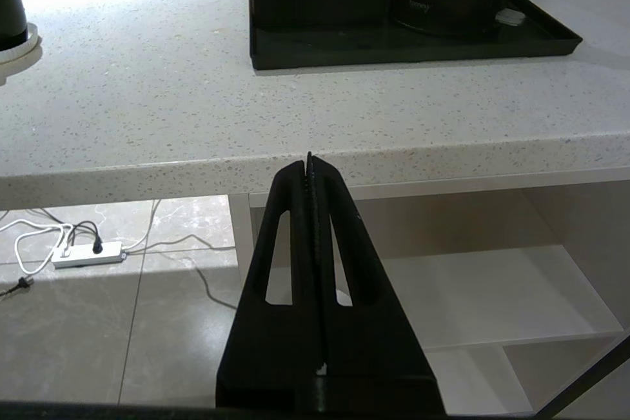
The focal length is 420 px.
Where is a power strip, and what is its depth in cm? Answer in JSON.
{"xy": [74, 257], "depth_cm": 127.3}
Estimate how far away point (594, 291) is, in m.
0.614
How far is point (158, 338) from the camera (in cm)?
109.7
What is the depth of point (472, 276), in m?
0.629
